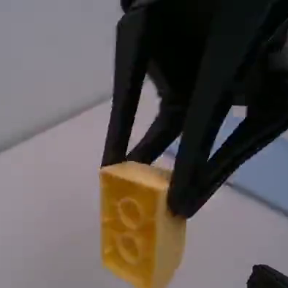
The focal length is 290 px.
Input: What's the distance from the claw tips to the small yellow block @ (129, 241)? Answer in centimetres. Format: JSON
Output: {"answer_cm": 2.2}
